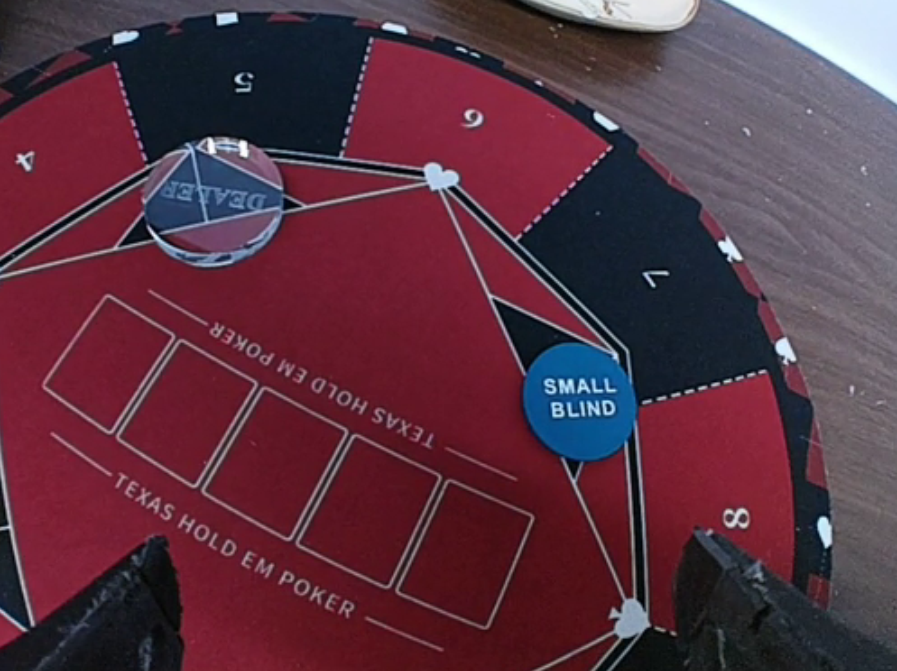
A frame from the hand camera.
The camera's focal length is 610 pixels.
What lateral correction lines the TCP up with the blue disc?
A. left by 0.059 m
B. right by 0.059 m
-> B
What's the along-axis gap between the gripper tips and the blue disc?
A. 0.122 m
B. 0.256 m
-> A
